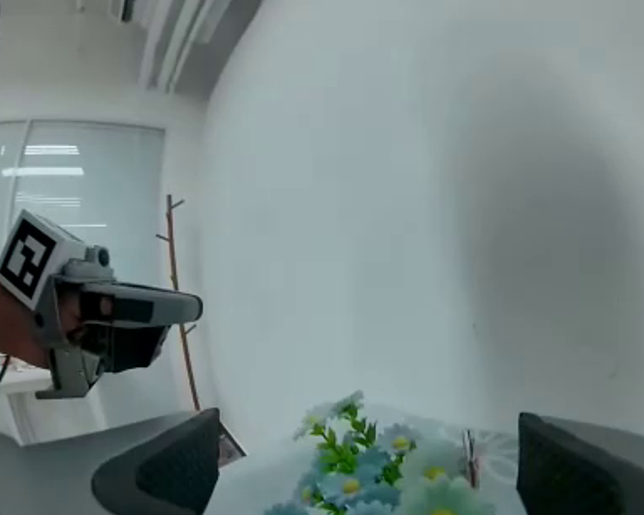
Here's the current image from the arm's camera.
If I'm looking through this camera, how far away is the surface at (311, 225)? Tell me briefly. The surface at (311, 225) sits 0.654 meters from the camera.
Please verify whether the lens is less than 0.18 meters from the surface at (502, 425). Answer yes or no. no
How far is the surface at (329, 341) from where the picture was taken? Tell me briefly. The estimated depth of the surface at (329, 341) from the camera is 0.586 meters.
